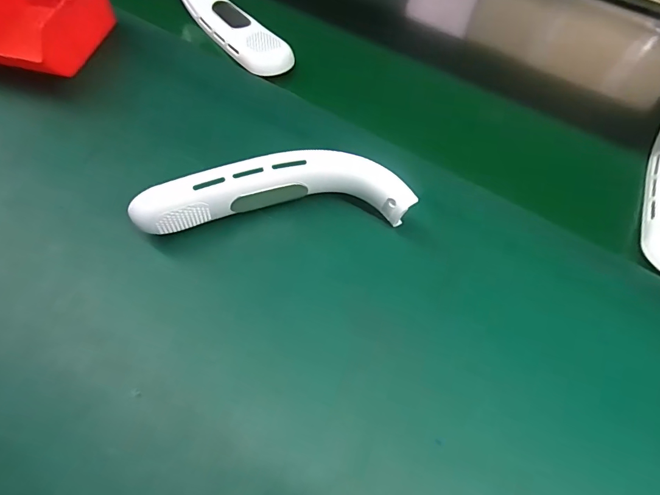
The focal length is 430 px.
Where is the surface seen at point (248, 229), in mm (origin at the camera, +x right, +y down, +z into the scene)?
(-64, -15, 332)

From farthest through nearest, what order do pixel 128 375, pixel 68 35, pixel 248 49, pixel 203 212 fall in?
pixel 248 49 → pixel 68 35 → pixel 203 212 → pixel 128 375

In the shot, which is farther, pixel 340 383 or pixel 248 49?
pixel 248 49

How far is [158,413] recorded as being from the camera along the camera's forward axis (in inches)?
10.32

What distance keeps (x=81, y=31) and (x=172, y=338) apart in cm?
30.3

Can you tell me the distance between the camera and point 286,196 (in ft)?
1.063

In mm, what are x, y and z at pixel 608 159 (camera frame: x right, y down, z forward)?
(251, -82, 404)

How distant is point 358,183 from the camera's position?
31.9cm

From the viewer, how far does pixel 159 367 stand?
27.6cm

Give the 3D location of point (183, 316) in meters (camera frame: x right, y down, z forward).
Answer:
(-0.101, 0.047, 0.295)

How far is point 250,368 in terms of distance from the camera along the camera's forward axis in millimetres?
281

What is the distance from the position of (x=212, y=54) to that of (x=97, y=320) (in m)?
0.295

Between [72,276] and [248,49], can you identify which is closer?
[72,276]

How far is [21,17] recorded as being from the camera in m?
0.418

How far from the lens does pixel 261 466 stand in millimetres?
256

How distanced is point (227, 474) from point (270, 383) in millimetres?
54

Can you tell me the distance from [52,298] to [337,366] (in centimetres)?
19.9

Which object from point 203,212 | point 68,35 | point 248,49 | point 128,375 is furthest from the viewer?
point 248,49

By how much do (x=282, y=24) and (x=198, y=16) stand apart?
0.320ft

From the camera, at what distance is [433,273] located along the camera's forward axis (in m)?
0.326

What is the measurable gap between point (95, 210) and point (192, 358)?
143 millimetres

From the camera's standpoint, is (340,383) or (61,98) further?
(61,98)

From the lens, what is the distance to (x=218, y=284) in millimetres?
309
